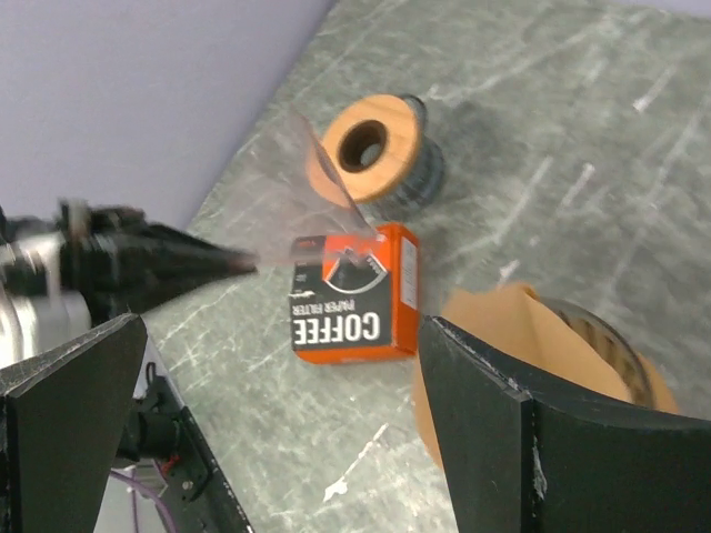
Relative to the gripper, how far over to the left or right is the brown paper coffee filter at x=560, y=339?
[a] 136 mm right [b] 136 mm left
[a]
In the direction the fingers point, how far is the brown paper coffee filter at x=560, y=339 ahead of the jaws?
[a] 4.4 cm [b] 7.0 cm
[a]
